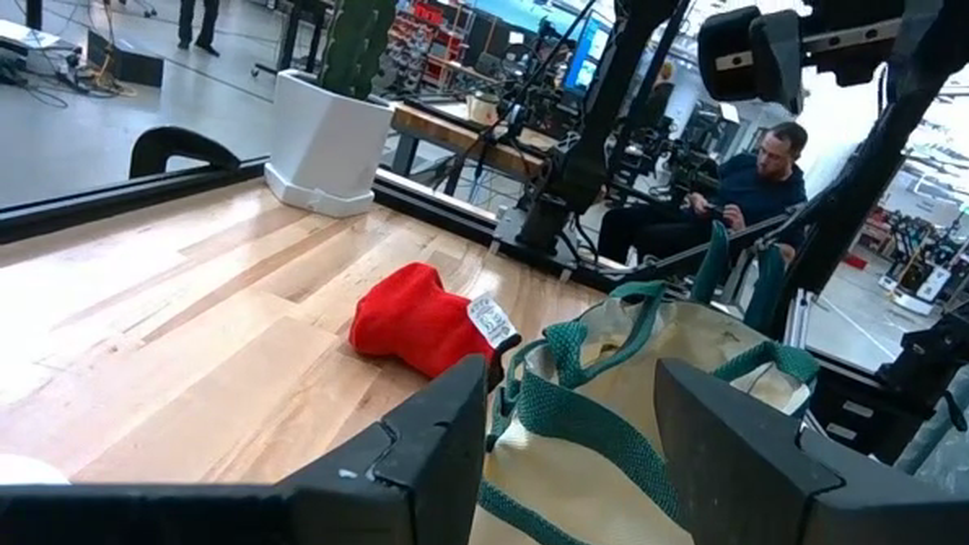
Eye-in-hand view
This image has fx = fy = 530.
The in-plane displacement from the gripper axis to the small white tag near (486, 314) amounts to 3.9 centimetres to the left and 9.0 centimetres down.
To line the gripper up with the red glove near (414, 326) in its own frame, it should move 9.3 centimetres to the left and 10.0 centimetres down.
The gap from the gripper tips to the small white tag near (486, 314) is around 28.3 centimetres.
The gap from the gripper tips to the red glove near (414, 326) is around 30.0 centimetres.
